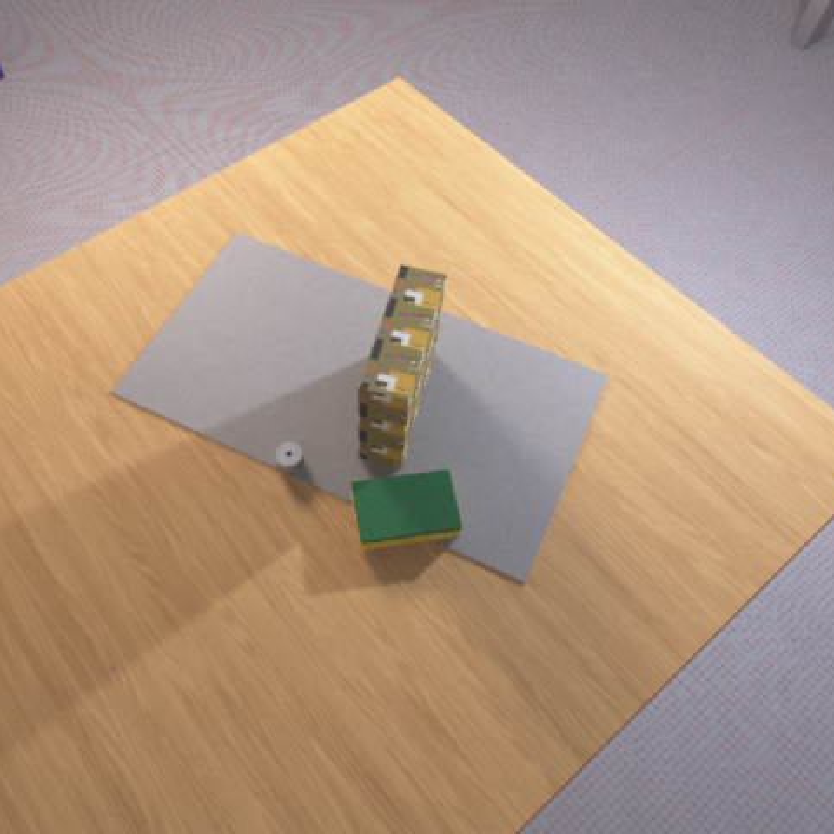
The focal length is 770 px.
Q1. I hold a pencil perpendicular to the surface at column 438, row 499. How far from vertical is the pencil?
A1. 0°

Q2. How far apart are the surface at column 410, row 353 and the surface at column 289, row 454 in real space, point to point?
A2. 0.202 metres

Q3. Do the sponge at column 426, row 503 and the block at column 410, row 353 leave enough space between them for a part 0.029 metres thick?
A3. no

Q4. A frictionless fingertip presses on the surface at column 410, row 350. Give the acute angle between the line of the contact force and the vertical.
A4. 1°

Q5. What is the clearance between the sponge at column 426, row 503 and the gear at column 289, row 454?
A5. 0.067 metres

